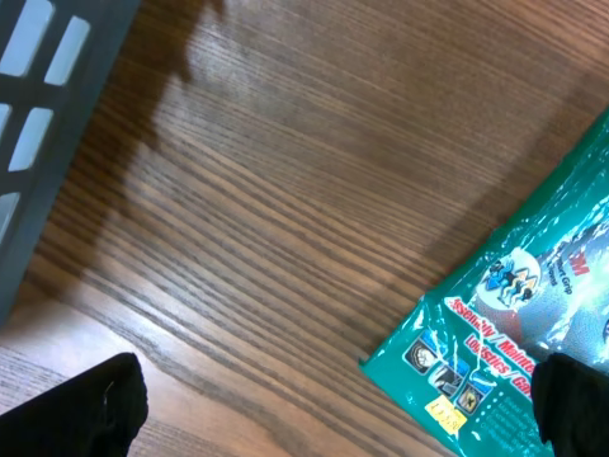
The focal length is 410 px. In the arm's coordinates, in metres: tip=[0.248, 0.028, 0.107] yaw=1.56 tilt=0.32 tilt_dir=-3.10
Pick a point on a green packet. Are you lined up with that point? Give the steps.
Green packet: at (604, 281)
Spot straight below the gripper: (348, 262)
Gap right in the picture ≈ 0.126 m
Gap up in the picture ≈ -0.005 m
Picture right, in the arm's axes = (cos(yaw), sin(yaw)) = (cos(1.56), sin(1.56)) = (0.011, 1.000)
Picture up, in the arm's axes = (-sin(yaw), cos(yaw)) = (-1.000, 0.011)
Move = gap right * picture right + gap up * picture up = 0.126 * (0.011, 1.000) + (-0.005) * (-1.000, 0.011) = (0.006, 0.126) m
New position = tip + move = (0.248, 0.028) + (0.006, 0.126) = (0.254, 0.154) m
Distance to move = sqrt(0.006^2 + 0.126^2) = 0.126 m
Lined up (within 0.02 m)? 0.126 >= 0.02, so no
